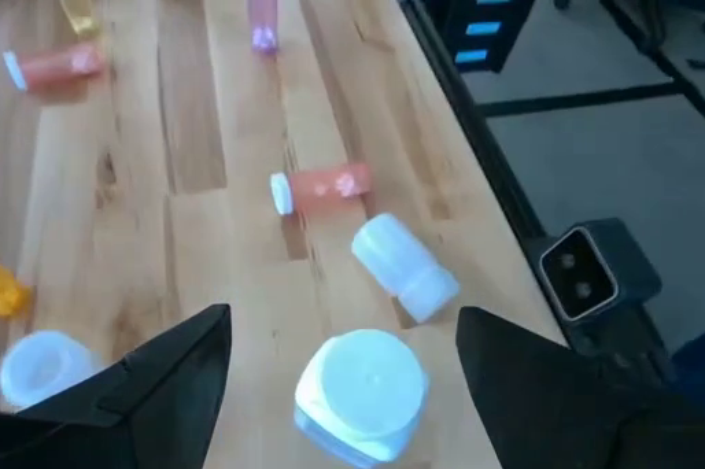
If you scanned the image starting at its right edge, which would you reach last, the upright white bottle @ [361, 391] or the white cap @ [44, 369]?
The white cap.
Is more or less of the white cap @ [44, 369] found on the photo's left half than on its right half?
More.
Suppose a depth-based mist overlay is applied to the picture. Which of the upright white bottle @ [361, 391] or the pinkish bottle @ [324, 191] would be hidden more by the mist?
The pinkish bottle.
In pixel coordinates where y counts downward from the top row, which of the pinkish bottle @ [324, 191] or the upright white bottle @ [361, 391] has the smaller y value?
The pinkish bottle.
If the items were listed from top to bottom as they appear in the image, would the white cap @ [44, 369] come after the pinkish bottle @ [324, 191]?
Yes.
